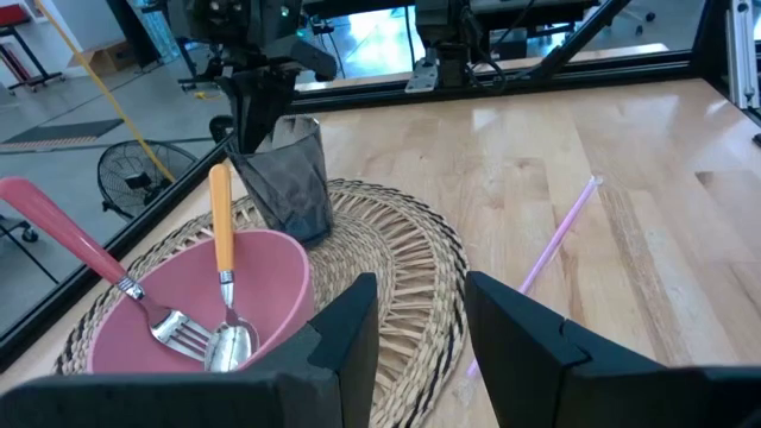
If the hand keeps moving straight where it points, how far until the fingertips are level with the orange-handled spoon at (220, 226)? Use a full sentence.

The forward distance from the fingertips along the gripper's pointing direction to the orange-handled spoon at (220, 226) is 19.4 centimeters.

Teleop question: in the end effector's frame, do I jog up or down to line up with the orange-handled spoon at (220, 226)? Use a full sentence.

To aim directly at the orange-handled spoon at (220, 226), the end effector must shift, in its own frame, down.

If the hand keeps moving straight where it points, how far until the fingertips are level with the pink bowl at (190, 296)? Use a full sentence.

The forward distance from the fingertips along the gripper's pointing direction to the pink bowl at (190, 296) is 17.7 centimeters.

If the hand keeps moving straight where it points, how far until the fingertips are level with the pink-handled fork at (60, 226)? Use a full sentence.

The forward distance from the fingertips along the gripper's pointing direction to the pink-handled fork at (60, 226) is 14.9 centimeters.

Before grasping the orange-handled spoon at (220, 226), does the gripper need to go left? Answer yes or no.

Yes

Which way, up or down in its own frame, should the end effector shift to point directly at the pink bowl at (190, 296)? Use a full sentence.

In the tool frame, pointing straight at the pink bowl at (190, 296) requires the gripper to move down.

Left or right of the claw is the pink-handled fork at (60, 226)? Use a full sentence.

Compared with the jaws, the pink-handled fork at (60, 226) is off to the left.

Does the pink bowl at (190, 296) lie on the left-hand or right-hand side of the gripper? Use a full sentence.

To bring the tool in line with the pink bowl at (190, 296), nudge it left.

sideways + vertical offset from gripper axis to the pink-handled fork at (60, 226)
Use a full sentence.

Aligning the claw with the pink-handled fork at (60, 226) in gripper coordinates takes 23.5 centimeters to the left and 4.1 centimeters down.

